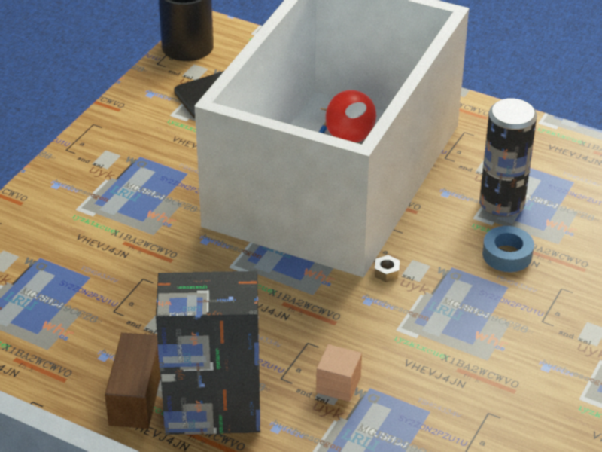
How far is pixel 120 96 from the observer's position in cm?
188.2

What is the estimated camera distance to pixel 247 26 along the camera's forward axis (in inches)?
78.75

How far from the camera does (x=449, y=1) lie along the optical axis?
3.54 metres

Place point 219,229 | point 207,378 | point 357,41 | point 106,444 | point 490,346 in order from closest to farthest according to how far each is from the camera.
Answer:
1. point 106,444
2. point 207,378
3. point 490,346
4. point 219,229
5. point 357,41

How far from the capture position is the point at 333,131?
70.05 inches

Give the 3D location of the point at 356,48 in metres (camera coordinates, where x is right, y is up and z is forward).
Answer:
(0.067, 0.215, 1.816)

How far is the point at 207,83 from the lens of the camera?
6.199 ft

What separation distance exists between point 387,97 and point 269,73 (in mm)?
189

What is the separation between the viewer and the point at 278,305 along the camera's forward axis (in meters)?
1.60

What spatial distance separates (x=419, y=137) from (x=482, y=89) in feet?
5.32

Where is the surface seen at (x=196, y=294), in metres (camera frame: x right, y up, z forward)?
(-0.096, -0.063, 1.378)

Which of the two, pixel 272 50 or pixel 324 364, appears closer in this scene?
pixel 324 364

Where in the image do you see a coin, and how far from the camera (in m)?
[356, 110], 1.752 m

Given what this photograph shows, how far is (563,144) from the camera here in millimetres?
1812

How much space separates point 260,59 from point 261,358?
1.161ft

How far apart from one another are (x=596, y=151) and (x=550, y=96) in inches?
58.19

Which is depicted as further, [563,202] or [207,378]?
[563,202]

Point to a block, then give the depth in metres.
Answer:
(133,381), 1.453 metres

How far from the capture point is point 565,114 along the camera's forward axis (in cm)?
320.6
